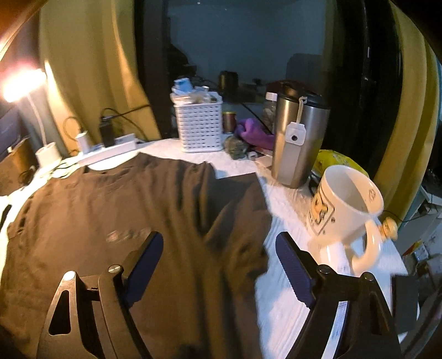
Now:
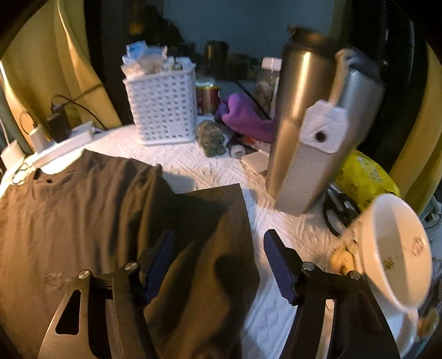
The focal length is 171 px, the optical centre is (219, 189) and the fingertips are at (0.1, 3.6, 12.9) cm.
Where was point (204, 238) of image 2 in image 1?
[237, 200]
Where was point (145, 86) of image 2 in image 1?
[191, 111]
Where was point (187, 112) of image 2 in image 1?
[219, 130]
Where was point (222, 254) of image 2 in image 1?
[249, 206]
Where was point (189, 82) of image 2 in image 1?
[221, 110]
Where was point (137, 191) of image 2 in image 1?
[194, 174]
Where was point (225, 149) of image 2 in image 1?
[244, 155]
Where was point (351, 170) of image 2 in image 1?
[326, 161]
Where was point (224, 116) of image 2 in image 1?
[243, 133]
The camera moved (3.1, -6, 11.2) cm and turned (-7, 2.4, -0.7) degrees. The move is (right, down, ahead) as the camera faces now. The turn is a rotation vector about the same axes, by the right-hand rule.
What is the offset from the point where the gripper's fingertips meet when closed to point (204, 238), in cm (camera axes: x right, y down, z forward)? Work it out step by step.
In image 1: (237, 200)
Lens distortion: small
With the camera's turn undone = (237, 200) rotated by (7, -2.4, 0.7) degrees = (230, 179)
Shift in y = 179 - 238 = -59 px
Pixels from centre = 179 - 189 = -10 px
Depth = (focal length * move down - pixels from centre * move ahead) / shift = (171 * (-6) - (-10) * 11.2) / (-59) = (-1026 - (-112)) / (-59) = -914 / (-59) = 15.5 cm
Right of the camera ~ -1.4 cm
Down from the camera ~ 4.7 cm
From the fingertips = (right, down, depth) - fingertips = (-1.4, 4.7, 15.5) - (0.1, 3.6, 12.9) = (-1.5, 1.1, 2.6) cm
Between the fingers? no
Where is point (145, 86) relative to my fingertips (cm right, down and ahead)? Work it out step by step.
In image 1: (191, 111)
Lens distortion: too large to triangulate
Depth by eye ~ 18.0 cm
Right of the camera ~ -9.8 cm
Down from the camera ~ -13.6 cm
From the fingertips = (right, down, depth) - fingertips = (-9.8, -13.6, 18.0) - (0.1, 3.6, 12.9) = (-9.9, -17.2, 5.1) cm
Between the fingers? no
